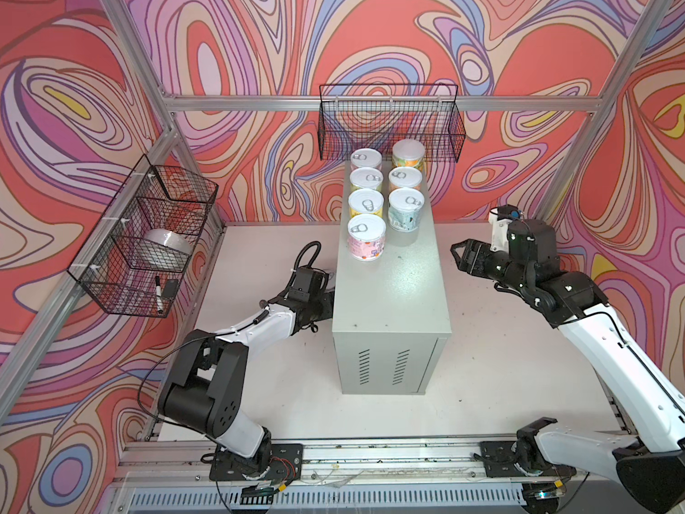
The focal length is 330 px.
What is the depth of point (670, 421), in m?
0.394
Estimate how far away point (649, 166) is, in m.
0.792
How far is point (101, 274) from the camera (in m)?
0.668
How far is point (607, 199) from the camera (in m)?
0.913
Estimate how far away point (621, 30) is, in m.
0.812
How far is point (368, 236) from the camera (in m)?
0.645
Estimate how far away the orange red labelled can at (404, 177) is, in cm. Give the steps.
Edge pixels: (388, 177), (421, 177)
Physical size ≈ 7.6 cm
Apparent size = 421 - 388 = 33 px
Distance = focal length * physical size / apparent size = 330 * 7.6 / 33 = 76.0 cm
